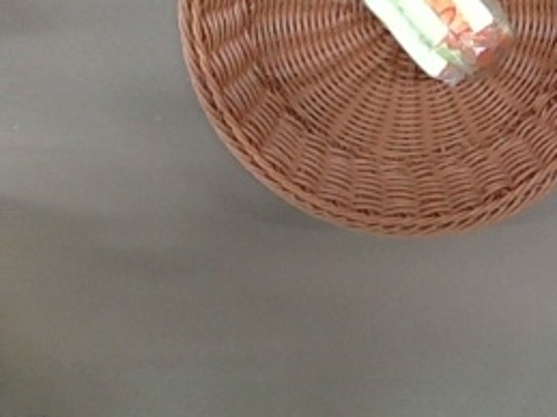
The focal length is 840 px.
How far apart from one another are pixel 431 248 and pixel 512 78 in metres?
0.144

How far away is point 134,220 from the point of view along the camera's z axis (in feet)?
2.108

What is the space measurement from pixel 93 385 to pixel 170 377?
6.4 cm

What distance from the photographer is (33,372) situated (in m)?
0.699

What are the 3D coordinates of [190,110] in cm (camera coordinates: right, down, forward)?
(-6.2, -7.1, 60.8)

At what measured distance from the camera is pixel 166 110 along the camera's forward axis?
2.000 feet

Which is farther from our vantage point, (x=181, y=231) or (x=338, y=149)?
(x=181, y=231)

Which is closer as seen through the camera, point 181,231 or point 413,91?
point 413,91

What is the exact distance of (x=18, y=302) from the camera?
0.678 m

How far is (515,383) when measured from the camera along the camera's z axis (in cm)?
65.5

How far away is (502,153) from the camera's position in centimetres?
56.1

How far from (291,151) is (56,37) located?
0.186m

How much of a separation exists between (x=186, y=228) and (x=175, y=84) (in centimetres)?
11.0

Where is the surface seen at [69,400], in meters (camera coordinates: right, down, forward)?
(-0.167, 0.155, 0.704)

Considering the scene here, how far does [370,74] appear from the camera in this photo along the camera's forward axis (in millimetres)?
568

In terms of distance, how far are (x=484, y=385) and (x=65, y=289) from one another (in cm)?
33.7

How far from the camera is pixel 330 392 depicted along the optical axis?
67.5 cm

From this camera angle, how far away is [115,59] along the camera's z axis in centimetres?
60.1

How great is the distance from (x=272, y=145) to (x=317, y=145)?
0.115 feet

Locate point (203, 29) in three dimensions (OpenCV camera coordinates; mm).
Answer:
(-47, -115, 536)
